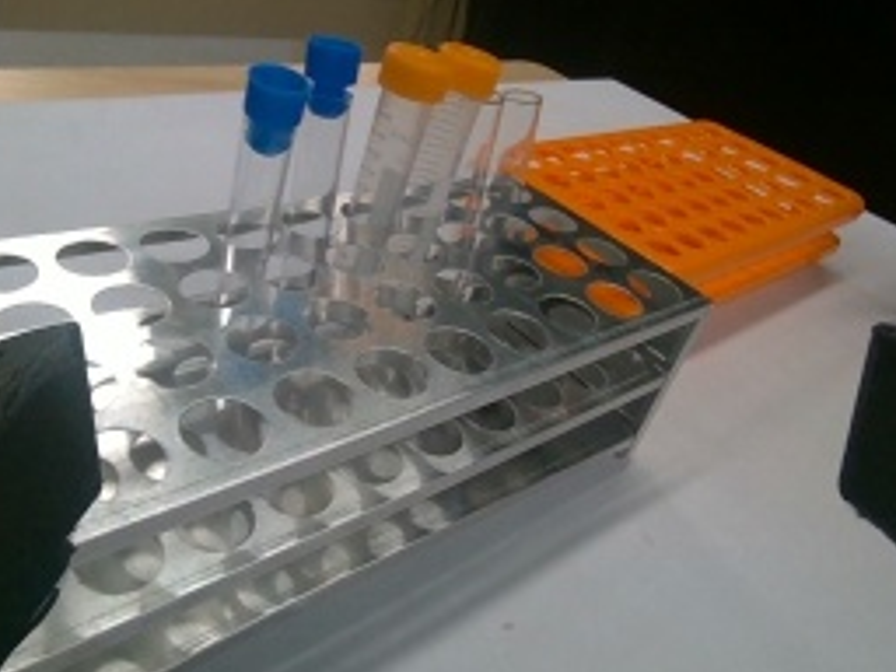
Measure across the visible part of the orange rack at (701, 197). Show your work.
Actual size ≈ 15.7 cm
Opposite edges: (579, 136), (811, 261)
Size in the image = √((811 − 579)² + (261 − 136)²) = 264 px
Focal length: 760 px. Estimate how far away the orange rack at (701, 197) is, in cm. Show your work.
Distance from the camera = focal length × actual size / size in the image = 760 × 15.7 / 264 = 45.2 cm
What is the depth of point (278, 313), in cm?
19.9
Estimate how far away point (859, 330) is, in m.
0.44
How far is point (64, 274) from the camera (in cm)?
19.1
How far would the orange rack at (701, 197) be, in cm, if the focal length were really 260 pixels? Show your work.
Distance from the camera = focal length × actual size / size in the image = 260 × 15.7 / 264 = 15.5 cm
